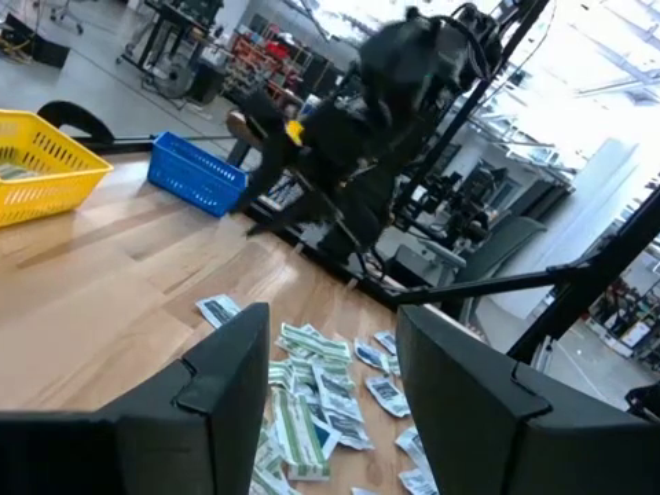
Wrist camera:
Before grasping the white packet at (389, 396), what lateral and vertical alignment move is needed, in centimetres? Answer in a sentence.
The move is 9.7 cm to the right and 26.6 cm down.
How far forward of the tool tip is the white packet at (389, 396), along the tool axis, in centimetres? Tell me briefly.
Roughly 31.5 cm.
